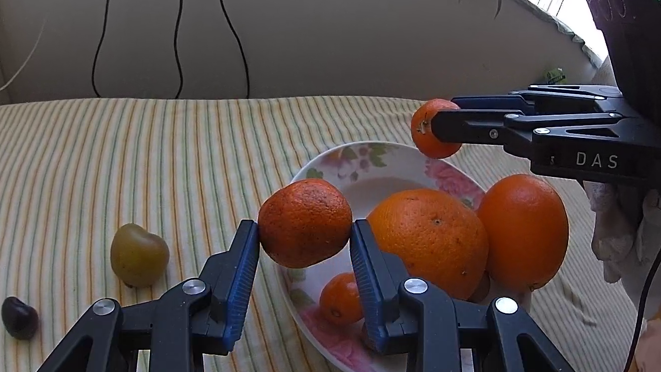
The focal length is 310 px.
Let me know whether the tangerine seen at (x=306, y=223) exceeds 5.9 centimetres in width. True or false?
False.
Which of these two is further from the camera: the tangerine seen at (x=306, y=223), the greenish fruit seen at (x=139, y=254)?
The greenish fruit.
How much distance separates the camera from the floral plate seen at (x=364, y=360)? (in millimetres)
113 millimetres.
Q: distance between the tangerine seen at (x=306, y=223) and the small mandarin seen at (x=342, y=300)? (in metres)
0.046 metres.
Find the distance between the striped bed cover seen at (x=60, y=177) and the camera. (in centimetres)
16.6 centimetres.
